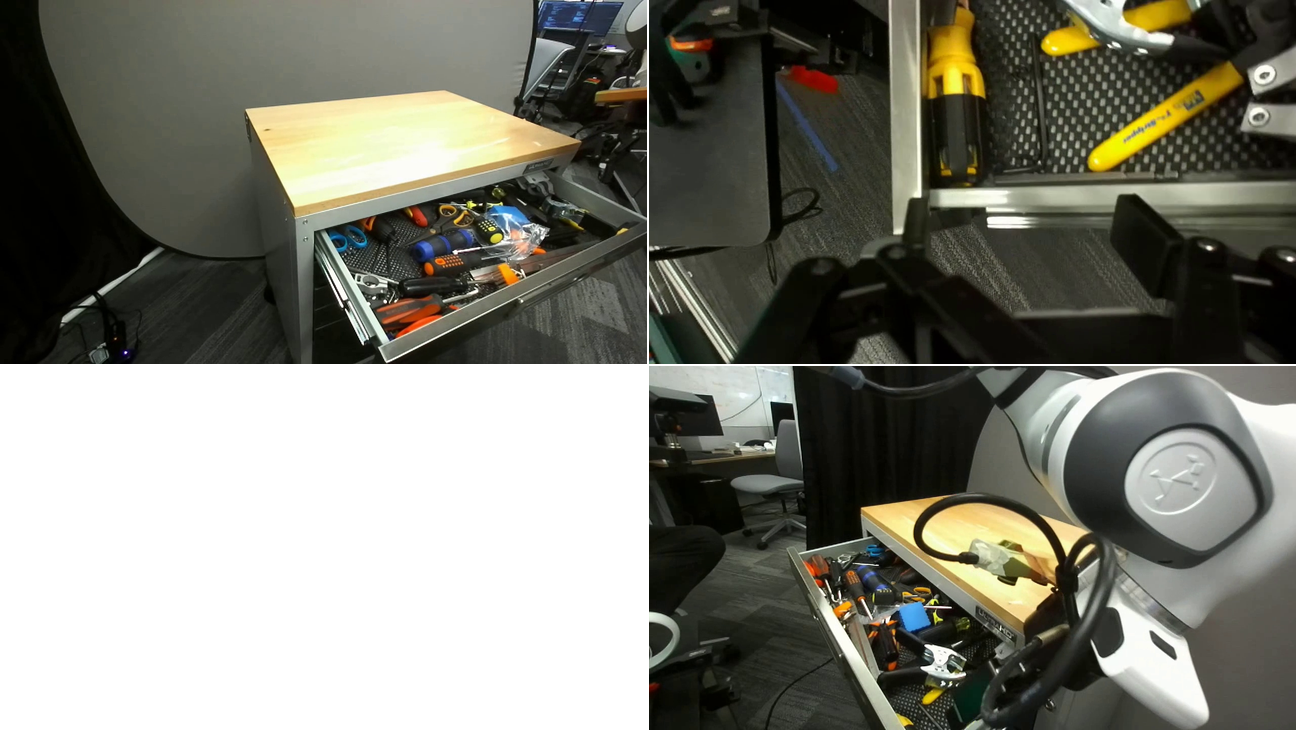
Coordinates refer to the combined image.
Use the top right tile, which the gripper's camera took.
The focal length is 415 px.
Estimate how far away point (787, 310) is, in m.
0.089
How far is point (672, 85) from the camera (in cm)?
33.5
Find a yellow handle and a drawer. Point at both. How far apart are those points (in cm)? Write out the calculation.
Yellow handle: at (1167, 119), depth ≈ 22.4 cm
Drawer: at (1091, 197), depth ≈ 20.9 cm
Gap across the image ≈ 6.2 cm
Depth gap = 22.4 - 20.9 = 1.5 cm
Straight-line distance = √(gap across the image² + depth gap²) = √(6.2² + 1.5²) = 6.4 cm
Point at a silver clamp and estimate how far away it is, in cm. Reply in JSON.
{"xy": [1108, 20], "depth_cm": 20.5}
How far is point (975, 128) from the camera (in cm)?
23.2
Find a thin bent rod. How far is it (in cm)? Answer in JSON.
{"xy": [1041, 119], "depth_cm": 25.2}
